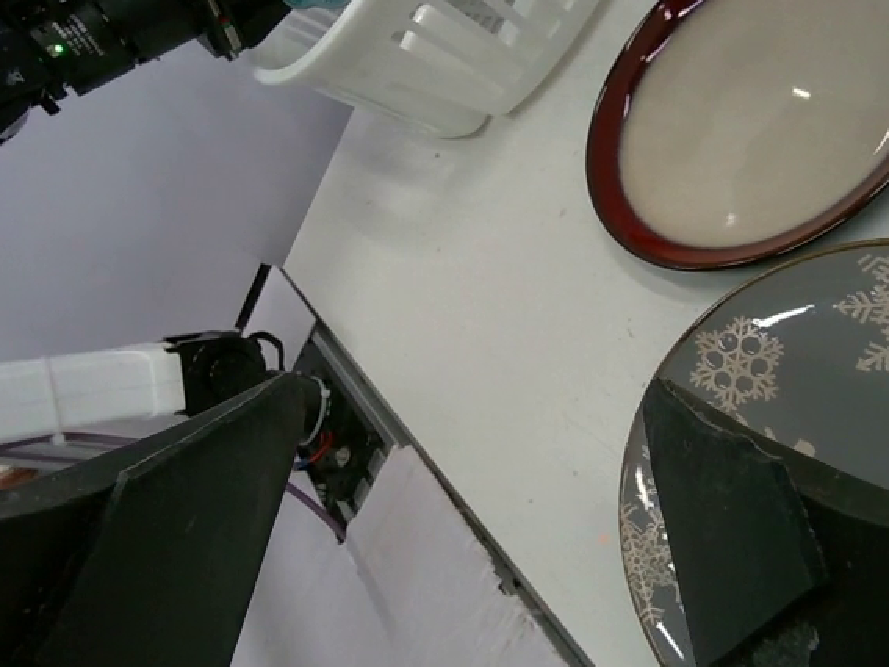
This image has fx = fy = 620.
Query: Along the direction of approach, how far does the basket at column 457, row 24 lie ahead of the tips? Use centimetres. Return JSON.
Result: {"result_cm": 33.0}
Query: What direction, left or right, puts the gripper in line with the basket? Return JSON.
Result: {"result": "left"}
